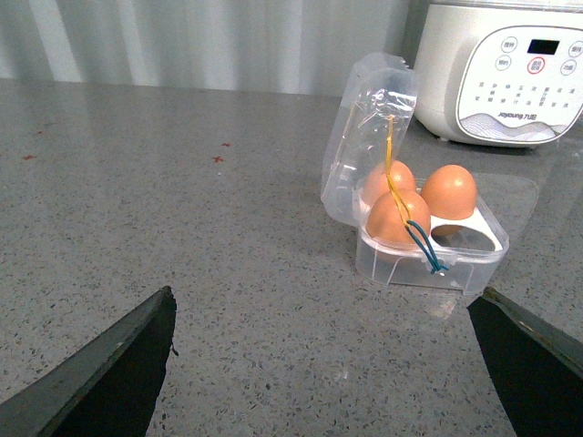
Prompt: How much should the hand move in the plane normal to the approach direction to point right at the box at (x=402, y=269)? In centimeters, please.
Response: 6.6 to the right, then 7.8 down

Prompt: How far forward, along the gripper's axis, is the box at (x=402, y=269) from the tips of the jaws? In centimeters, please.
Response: 11.7

